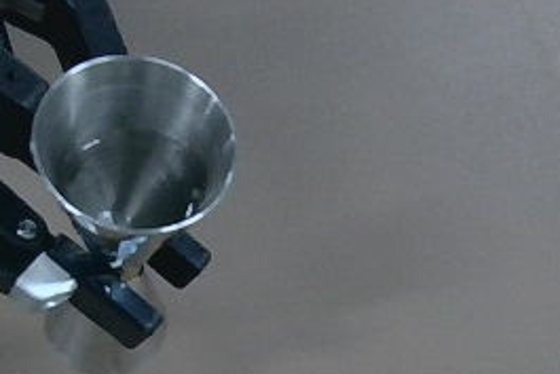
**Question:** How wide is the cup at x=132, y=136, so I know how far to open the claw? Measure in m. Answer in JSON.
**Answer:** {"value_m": 0.050}

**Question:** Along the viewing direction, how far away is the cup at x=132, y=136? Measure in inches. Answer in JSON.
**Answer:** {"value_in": 10.3}

